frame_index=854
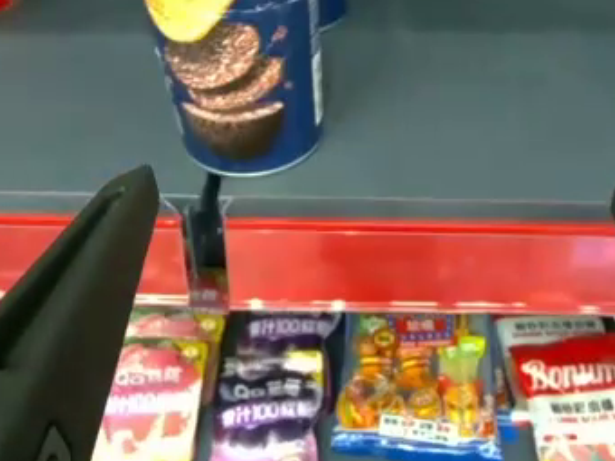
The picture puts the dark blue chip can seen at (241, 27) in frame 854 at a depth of 8.3 inches.
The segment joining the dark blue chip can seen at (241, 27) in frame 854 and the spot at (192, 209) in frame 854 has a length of 3.3 inches.
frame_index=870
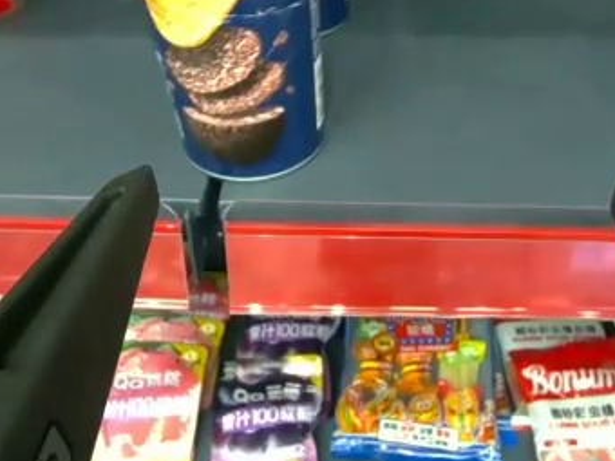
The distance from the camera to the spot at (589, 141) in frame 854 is 10.6 inches.
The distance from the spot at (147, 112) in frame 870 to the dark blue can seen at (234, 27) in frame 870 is 4.2 inches.
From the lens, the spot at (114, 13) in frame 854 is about 14.4 inches away.
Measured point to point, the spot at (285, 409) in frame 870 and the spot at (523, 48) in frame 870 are 17.2 inches apart.
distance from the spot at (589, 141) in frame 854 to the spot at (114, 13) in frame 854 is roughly 11.0 inches
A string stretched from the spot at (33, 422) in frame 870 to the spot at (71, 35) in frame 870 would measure 13.0 inches.
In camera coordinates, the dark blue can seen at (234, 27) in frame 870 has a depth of 8.3 inches.
